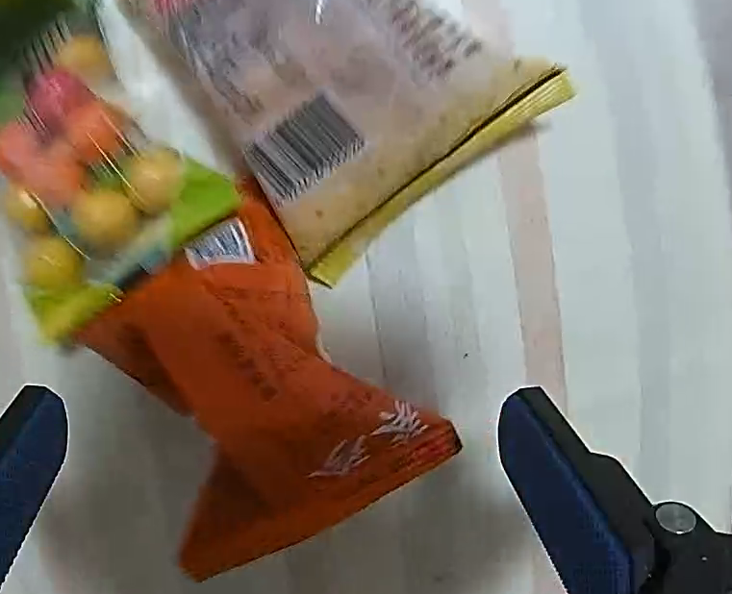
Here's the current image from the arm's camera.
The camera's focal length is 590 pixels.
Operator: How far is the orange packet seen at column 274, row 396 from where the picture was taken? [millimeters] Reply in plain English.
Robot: The orange packet seen at column 274, row 396 is at a depth of 152 mm.
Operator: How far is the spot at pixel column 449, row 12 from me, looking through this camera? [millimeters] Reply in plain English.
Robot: The image puts the spot at pixel column 449, row 12 at a depth of 165 mm.
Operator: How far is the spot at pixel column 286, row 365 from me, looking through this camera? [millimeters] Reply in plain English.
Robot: The depth of the spot at pixel column 286, row 365 is 154 mm.
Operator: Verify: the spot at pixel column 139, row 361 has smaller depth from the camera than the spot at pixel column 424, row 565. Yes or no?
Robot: Yes
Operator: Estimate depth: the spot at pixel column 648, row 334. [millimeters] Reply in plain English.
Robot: In camera coordinates, the spot at pixel column 648, row 334 has a depth of 183 mm.
